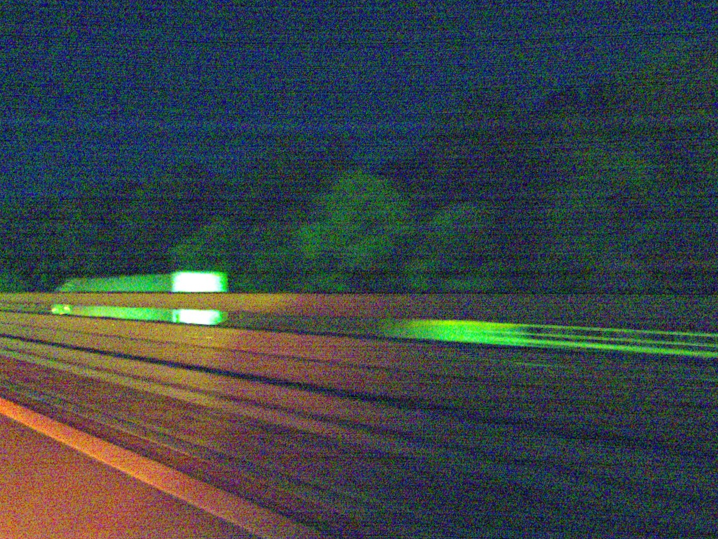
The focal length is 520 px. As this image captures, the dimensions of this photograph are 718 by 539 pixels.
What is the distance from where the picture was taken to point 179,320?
4883mm

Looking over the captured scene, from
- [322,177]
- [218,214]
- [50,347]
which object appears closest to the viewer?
[50,347]

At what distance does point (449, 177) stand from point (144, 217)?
4612cm

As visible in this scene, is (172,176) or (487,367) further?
(172,176)

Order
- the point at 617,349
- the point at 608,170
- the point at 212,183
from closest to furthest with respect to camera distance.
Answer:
the point at 617,349, the point at 608,170, the point at 212,183

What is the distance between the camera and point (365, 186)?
3793 cm

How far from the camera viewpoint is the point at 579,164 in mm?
33295

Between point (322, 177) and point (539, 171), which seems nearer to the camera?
point (539, 171)

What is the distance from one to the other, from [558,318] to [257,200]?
5299 centimetres

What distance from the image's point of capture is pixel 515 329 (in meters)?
2.78

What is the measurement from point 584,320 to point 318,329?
182 centimetres

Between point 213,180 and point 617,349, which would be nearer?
point 617,349

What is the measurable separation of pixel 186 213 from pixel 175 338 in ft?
153

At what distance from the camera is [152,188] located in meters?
66.4

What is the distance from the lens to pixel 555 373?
2.70 metres

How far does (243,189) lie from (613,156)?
40599mm

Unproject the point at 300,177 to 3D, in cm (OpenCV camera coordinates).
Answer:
(-620, -931, 5433)

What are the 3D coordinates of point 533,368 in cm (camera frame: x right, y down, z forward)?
(90, 50, 278)

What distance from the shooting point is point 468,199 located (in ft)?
131

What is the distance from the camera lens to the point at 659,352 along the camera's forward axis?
2.46m

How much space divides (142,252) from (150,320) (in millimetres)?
66533

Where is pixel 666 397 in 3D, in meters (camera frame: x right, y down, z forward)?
(1.36, 0.55, 2.40)

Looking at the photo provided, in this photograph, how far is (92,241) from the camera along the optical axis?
251 feet
